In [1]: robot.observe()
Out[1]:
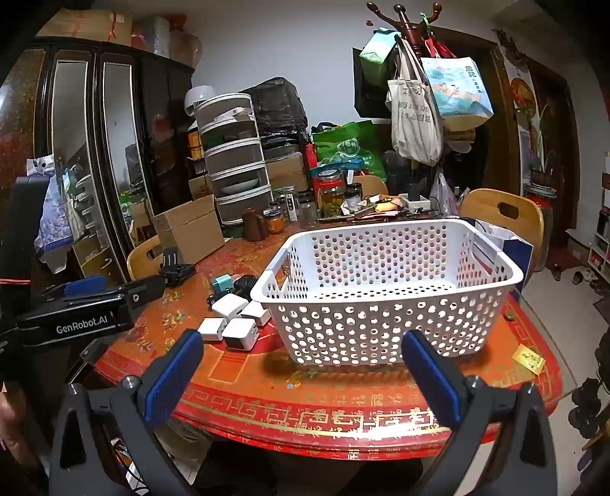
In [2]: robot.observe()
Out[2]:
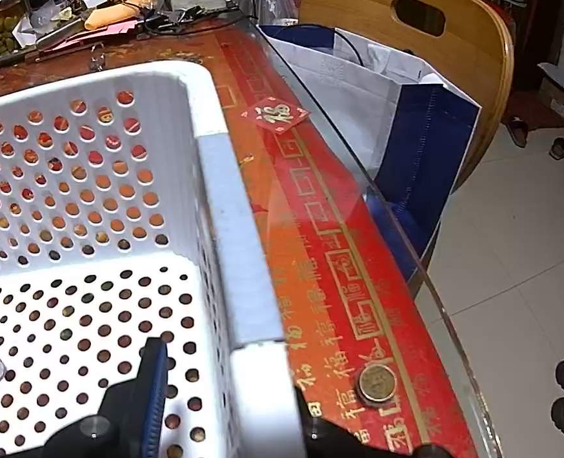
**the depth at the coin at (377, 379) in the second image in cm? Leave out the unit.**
19.1

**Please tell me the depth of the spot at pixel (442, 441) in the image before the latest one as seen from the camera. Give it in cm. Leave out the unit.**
15.6

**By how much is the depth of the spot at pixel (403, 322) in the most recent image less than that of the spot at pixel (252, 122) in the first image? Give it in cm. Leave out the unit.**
58.4

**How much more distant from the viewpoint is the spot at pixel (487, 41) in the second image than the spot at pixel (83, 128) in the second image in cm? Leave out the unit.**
23.8

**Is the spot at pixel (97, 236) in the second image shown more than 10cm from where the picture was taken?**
yes

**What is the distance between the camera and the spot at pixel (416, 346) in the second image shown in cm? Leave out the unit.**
21.0

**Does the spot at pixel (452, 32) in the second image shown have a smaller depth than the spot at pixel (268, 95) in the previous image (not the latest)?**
yes

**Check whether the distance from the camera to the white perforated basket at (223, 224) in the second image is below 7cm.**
no

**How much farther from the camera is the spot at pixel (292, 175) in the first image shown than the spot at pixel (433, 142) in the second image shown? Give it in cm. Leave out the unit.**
74.1

